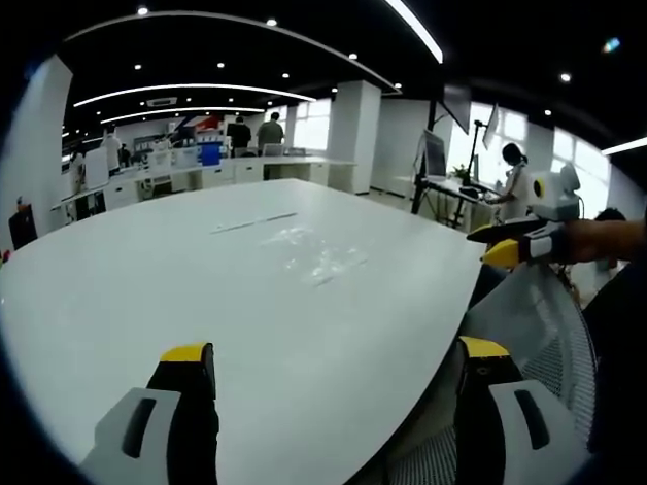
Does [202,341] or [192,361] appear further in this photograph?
[202,341]

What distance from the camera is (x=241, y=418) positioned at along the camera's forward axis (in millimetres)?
155

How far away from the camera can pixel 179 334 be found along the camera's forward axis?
23.7 centimetres

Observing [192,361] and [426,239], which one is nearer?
[192,361]

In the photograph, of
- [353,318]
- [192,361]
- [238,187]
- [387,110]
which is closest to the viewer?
[192,361]

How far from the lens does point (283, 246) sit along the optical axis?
1.671 feet

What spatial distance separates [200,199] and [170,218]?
10.31 inches

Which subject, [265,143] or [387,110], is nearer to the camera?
[265,143]

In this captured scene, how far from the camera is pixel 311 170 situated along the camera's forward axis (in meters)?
3.242

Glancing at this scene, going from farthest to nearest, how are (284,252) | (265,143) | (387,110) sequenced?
(387,110)
(265,143)
(284,252)

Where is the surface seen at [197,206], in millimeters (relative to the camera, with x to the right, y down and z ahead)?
(-499, -142, 750)

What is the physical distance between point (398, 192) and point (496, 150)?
2572mm

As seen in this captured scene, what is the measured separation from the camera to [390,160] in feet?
15.673

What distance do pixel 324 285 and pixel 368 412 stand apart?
0.237m

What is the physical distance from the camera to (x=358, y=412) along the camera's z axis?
17.6 cm

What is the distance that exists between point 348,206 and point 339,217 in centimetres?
17.4

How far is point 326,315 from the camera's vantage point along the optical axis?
0.316 meters

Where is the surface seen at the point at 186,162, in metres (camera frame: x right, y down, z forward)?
(-1.546, -0.903, 1.989)

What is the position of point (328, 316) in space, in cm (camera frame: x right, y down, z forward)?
(0.7, 11.1, 31.3)

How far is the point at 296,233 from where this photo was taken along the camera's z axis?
1.915 ft

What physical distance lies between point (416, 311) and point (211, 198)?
0.904 meters

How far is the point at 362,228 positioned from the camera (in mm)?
667

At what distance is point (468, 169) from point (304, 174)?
2.410 m
